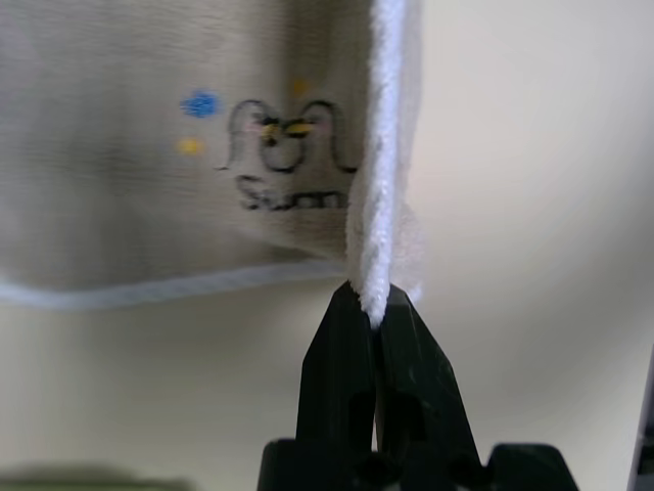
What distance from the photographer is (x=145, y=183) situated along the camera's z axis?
0.162 metres

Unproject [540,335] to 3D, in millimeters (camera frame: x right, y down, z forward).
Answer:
(114, 46, 213)

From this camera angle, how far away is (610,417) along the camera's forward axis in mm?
236

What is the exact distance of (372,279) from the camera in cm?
10.0

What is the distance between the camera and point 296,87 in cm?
15.1

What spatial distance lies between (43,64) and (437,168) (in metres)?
0.161

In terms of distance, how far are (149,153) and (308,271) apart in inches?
3.17

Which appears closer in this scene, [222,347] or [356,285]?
[356,285]

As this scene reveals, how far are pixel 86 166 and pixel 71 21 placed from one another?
0.051 meters

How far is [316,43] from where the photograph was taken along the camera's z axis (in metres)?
0.146

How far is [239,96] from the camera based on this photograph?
15.8 centimetres

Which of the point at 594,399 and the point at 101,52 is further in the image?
the point at 594,399

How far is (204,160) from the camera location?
0.530ft

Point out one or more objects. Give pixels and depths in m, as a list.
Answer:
- white piping (383,153): 0.100 m

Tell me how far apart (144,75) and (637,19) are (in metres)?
0.217

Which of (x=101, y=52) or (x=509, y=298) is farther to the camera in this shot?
(x=509, y=298)

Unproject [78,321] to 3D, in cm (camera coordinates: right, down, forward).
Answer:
(-10.6, 3.1, 17.1)

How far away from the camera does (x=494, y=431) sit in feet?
0.729
